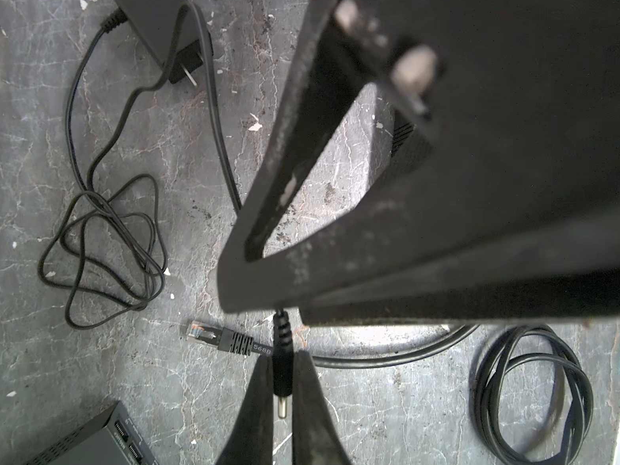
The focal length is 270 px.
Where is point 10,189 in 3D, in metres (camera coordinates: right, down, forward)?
(-0.187, -0.025, 0.146)

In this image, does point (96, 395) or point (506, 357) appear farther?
point (506, 357)

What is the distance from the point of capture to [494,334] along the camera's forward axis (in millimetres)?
244

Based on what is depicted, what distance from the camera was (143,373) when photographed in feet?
0.566

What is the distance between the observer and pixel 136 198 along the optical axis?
0.543 feet

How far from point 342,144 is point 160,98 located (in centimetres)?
13.1

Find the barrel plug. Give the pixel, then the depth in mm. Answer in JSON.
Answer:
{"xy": [282, 385], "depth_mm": 83}

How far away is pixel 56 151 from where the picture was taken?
0.152 meters

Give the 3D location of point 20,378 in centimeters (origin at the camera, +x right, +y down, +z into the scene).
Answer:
(-18.3, 8.6, 15.3)

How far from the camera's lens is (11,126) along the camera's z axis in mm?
144

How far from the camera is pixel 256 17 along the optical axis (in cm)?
18.0

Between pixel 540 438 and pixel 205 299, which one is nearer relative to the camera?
pixel 205 299

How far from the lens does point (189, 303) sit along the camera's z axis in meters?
0.178

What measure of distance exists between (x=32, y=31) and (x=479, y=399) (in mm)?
406

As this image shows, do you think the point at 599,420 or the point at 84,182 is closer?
the point at 84,182

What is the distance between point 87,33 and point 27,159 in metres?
0.085

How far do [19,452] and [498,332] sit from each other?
1.162 feet

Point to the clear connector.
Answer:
(204, 332)

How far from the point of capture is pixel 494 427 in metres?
0.231
